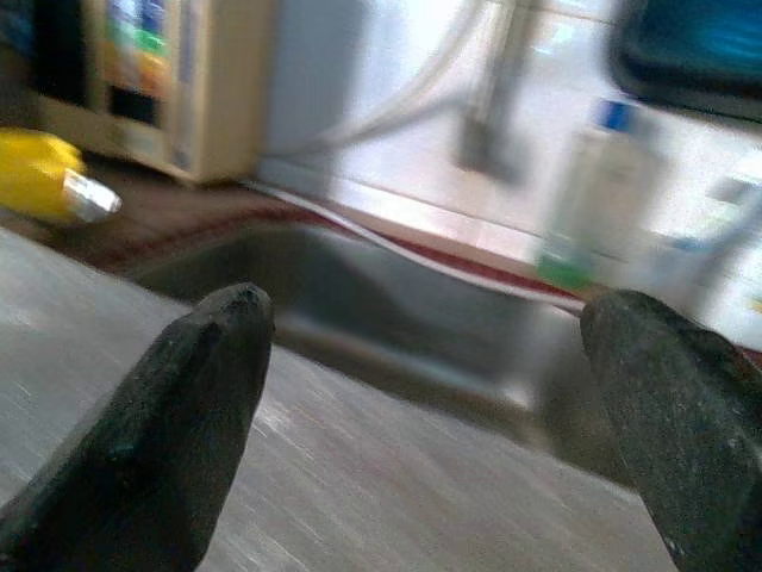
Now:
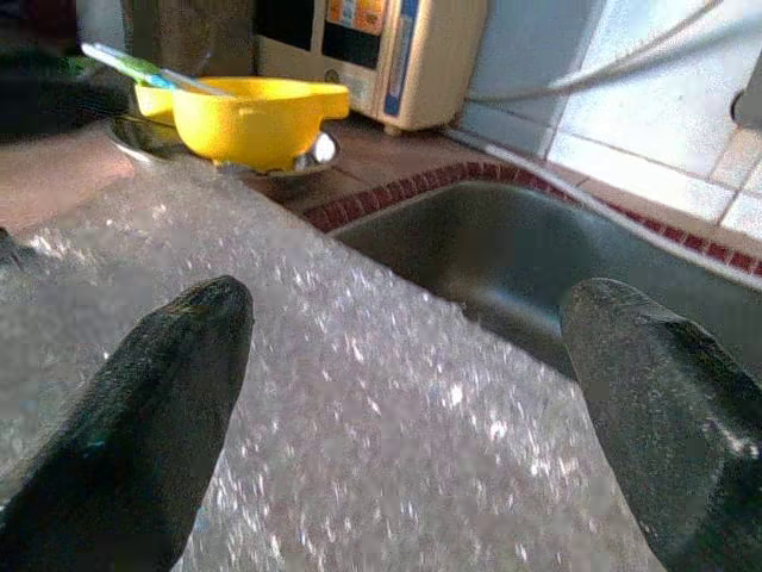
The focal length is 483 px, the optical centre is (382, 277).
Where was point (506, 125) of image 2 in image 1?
[296, 175]
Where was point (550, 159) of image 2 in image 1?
[337, 202]
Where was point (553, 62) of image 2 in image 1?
[326, 122]
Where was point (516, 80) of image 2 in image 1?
[299, 137]
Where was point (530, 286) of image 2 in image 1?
[331, 313]
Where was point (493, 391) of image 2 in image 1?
hidden
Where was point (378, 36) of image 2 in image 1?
[161, 100]
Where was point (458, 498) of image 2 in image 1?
hidden
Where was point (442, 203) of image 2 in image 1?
[238, 245]
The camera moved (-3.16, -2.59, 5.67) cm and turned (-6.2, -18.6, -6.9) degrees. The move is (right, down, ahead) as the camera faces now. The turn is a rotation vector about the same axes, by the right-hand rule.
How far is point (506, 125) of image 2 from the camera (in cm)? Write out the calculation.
In image 1: (296, 175)
Lens distortion: small
With the camera's turn undone = (296, 175) rotated by (6.2, 18.6, 6.9) degrees = (470, 118)
Parallax in x = 470 - 506 = -36 px
Pixels from centre = 470 - 382 = 88 px
Depth = (focal length · move right - pixels from centre · move ahead) / parallax = (483 · (-3.16) - 88 · 5.67) / (-36) = (-1526.28 - 498.96) / (-36) = -2025.24 / (-36) = 56.3 cm
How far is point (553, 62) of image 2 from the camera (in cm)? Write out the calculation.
In image 1: (326, 122)
Lens distortion: small
With the camera's turn undone = (326, 122) rotated by (6.2, 18.6, 6.9) degrees = (509, 61)
Parallax in x = 509 - 553 = -44 px
Pixels from centre = 509 - 382 = 127 px
Depth = (focal length · move right - pixels from centre · move ahead) / parallax = (483 · (-3.16) - 127 · 5.67) / (-44) = (-1526.28 - 720.09) / (-44) = -2246.37 / (-44) = 51.1 cm
